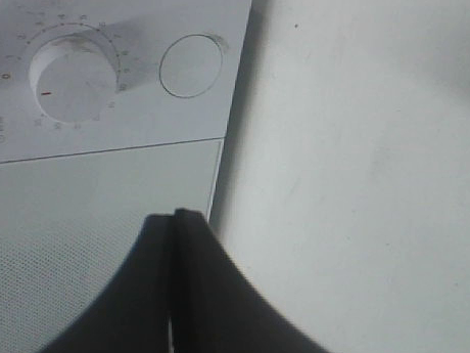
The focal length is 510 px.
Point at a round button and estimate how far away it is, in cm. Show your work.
Pixel: (190, 65)
Opposite edges: (160, 66), (221, 66)
Size in pixels = 221 - 160 = 61 px
Physical size ≈ 3.3 cm
Depth = focal length * physical size / size in pixels = 510 * 3.3 / 61 = 27.6 cm
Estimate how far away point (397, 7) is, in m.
0.19
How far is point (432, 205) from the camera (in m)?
0.18
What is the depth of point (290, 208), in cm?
25.9
